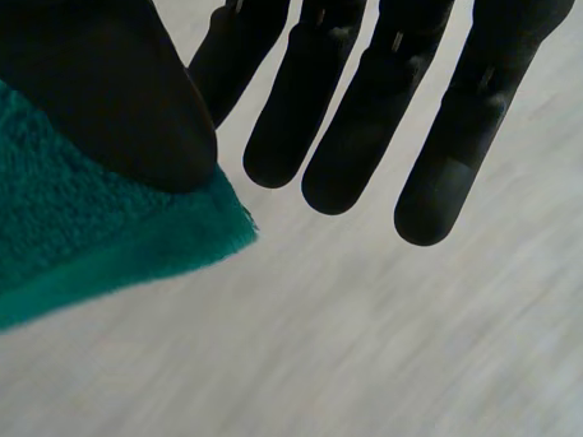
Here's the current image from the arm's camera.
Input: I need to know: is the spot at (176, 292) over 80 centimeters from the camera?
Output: no
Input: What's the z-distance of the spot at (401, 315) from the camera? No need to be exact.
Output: Depth: 54 centimeters.
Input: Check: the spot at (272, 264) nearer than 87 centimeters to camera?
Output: yes
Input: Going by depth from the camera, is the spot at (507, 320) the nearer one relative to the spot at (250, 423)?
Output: no
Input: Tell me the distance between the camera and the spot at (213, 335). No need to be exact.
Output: I'd say 50 centimeters.
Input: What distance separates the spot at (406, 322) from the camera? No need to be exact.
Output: Approximately 54 centimeters.
